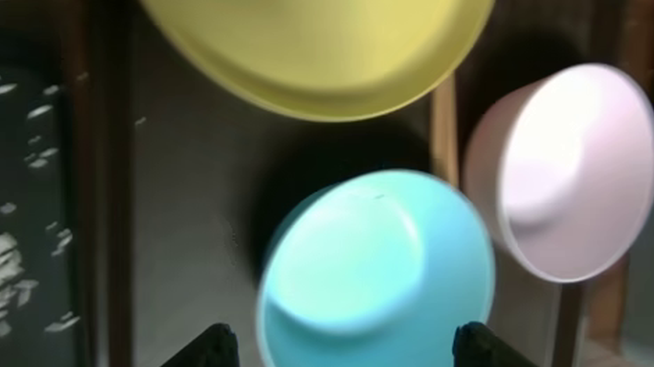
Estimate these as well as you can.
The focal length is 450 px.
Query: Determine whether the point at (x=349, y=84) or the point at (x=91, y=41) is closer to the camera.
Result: the point at (x=91, y=41)
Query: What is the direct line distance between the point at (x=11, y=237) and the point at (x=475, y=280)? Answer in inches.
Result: about 8.4 inches
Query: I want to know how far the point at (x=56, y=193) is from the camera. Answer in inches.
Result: about 7.7 inches
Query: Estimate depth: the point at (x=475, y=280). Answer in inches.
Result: about 9.0 inches
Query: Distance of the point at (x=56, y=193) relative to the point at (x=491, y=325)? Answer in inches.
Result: about 10.2 inches
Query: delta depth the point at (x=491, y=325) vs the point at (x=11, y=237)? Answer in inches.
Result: about 4.0 inches
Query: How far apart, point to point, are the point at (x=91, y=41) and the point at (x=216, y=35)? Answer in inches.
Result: about 2.0 inches
